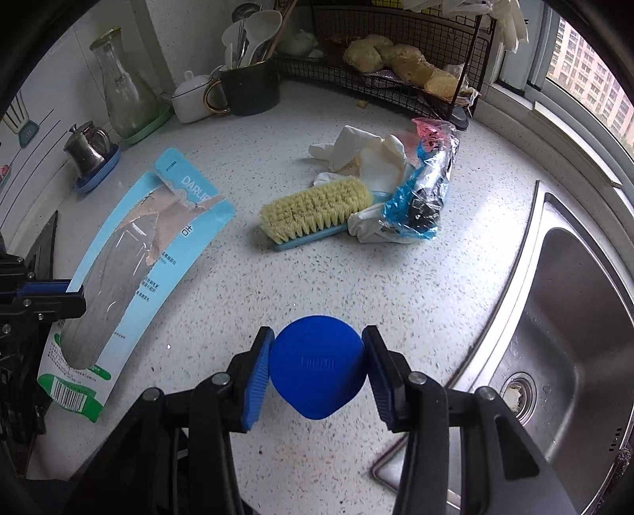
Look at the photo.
Quick check: the yellow-bristled scrub brush wider than 20 millimeters? Return a boolean.
=> true
How much distance lies between the yellow-bristled scrub brush located at column 317, row 210 and the green tray located at column 148, row 129, point to point? (in mm)
=> 435 millimeters
How much does the yellow-bristled scrub brush measure along its longest side? (in mm)
=> 94 millimeters
Camera-to-round blue lid range? (in mm)
=> 99 millimeters
Farther one, the dark green utensil mug or the green tray?
=> the green tray
The yellow-bristled scrub brush — depth? (in mm)
=> 184 millimeters
